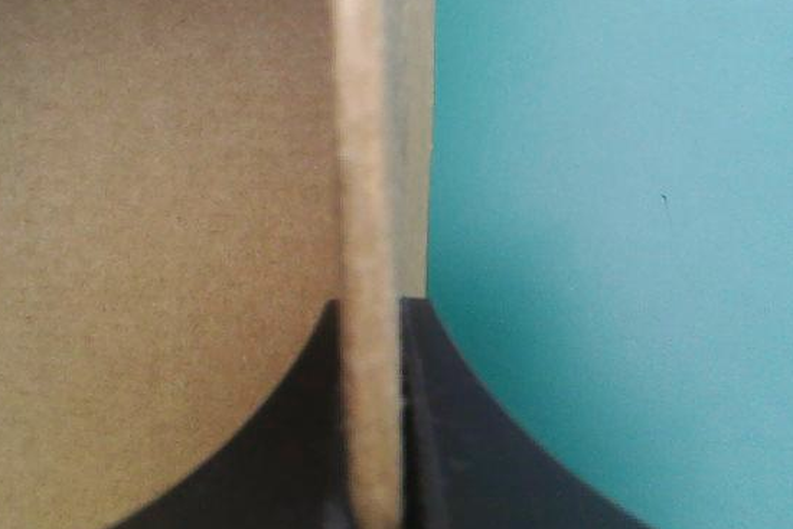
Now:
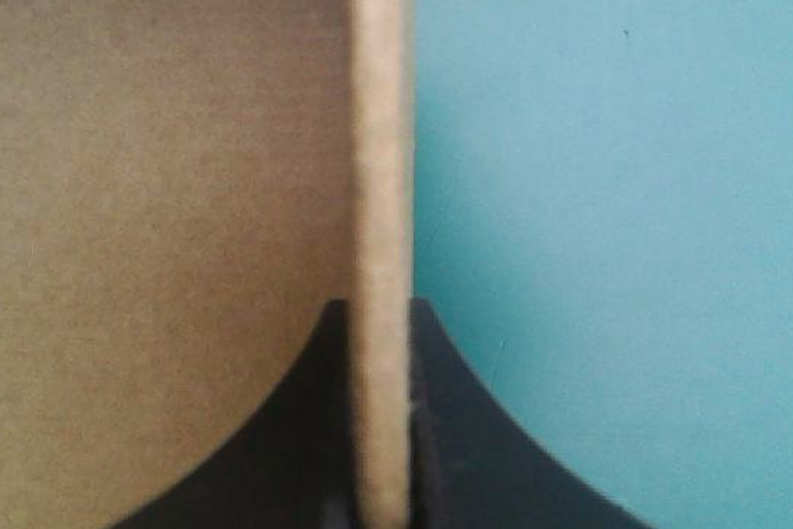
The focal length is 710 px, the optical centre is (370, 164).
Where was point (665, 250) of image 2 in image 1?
[700, 384]
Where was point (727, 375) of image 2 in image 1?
[757, 503]
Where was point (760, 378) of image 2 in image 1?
[788, 508]
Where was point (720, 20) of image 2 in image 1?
[748, 192]
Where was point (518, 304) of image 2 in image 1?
[570, 420]
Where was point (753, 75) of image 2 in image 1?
[778, 238]
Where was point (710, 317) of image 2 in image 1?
[741, 448]
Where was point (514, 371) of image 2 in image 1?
hidden
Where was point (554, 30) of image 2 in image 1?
[606, 194]
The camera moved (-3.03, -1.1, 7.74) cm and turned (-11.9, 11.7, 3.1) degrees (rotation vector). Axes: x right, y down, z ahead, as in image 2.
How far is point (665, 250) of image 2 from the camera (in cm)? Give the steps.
In image 1: (700, 384)
Lens distortion: small
With the camera's turn undone = (700, 384) rotated by (11.9, -11.7, -3.1) degrees = (534, 208)
Shift in x = 534 − 665 = -131 px
Pixels from centre = 534 − 370 = 164 px
Depth = (focal length × move right − pixels from centre × move ahead) ÷ shift = (710 × (-3.03) − 164 × 7.74) ÷ (-131) = (-2151.3 − 1269.36) ÷ (-131) = -3420.66 ÷ (-131) = 26.1 cm
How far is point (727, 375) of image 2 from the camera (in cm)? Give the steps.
In image 1: (757, 503)
Lens distortion: small
With the camera's turn undone = (757, 503) rotated by (11.9, -11.7, -3.1) degrees = (578, 302)
Shift in x = 578 − 727 = -149 px
Pixels from centre = 578 − 370 = 208 px
Depth = (focal length × move right − pixels from centre × move ahead) ÷ shift = (710 × (-3.03) − 208 × 7.74) ÷ (-149) = (-2151.3 − 1609.92) ÷ (-149) = -3761.22 ÷ (-149) = 25.2 cm
